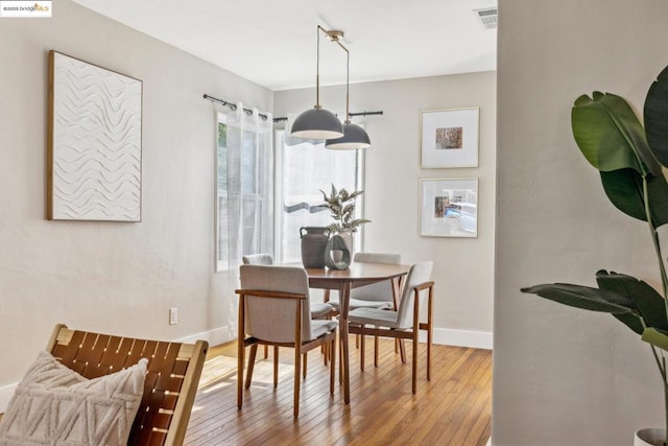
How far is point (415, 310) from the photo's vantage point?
143 inches

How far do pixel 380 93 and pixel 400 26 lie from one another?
1.50 meters

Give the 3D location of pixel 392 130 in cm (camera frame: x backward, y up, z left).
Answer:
(-532, 92, -58)

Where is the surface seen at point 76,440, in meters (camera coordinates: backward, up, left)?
(-1.34, -0.54, 0.64)

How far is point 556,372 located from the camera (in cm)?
229

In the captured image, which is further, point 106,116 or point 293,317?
point 106,116

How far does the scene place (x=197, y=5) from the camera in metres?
3.51

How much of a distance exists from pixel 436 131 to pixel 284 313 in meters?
2.74

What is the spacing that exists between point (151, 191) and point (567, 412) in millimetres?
3273

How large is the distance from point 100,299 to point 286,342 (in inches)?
57.8

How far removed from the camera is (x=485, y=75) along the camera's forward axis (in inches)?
195

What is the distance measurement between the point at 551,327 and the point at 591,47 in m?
1.19

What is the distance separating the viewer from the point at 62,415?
4.53 ft

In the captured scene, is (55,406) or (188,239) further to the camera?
(188,239)

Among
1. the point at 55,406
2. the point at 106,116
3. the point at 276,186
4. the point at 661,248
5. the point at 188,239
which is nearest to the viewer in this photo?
the point at 55,406

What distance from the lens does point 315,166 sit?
5629mm

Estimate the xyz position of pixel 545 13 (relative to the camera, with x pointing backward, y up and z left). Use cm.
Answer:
(-230, 90, -91)

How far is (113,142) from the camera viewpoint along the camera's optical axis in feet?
12.5

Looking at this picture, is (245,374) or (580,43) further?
(245,374)

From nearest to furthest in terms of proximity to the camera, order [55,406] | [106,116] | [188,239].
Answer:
1. [55,406]
2. [106,116]
3. [188,239]

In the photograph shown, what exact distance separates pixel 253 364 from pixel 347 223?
119cm

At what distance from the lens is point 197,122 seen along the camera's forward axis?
4.70m

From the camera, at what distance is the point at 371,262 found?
15.2 feet
